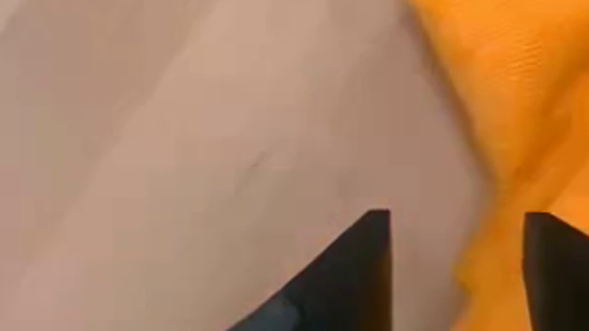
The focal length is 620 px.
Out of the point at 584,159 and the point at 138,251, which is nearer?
the point at 584,159

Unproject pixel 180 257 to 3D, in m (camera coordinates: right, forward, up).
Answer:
(-0.028, 0.166, -0.023)

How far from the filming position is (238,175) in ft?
0.550

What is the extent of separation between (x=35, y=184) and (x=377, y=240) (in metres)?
0.114

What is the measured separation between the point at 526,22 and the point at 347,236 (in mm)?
85

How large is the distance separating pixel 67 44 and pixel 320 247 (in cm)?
9.0

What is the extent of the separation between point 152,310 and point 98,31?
0.077 metres

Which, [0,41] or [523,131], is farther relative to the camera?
[0,41]

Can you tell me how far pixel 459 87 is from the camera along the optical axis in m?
0.154

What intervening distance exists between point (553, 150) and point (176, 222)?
0.322ft

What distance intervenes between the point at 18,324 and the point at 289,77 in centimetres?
9.3

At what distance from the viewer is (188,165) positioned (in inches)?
6.69

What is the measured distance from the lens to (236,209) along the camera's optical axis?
166mm

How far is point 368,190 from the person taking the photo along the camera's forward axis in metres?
0.162

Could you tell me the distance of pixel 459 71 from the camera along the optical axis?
0.152m

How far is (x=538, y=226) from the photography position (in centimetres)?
9.4

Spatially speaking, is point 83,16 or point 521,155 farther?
point 83,16

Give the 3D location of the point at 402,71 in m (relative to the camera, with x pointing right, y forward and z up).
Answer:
(0.029, 0.166, 0.025)

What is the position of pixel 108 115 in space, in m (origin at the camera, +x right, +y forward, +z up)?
(-0.049, 0.176, 0.013)

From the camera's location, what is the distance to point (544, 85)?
146 mm

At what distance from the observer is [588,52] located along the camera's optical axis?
0.146 m
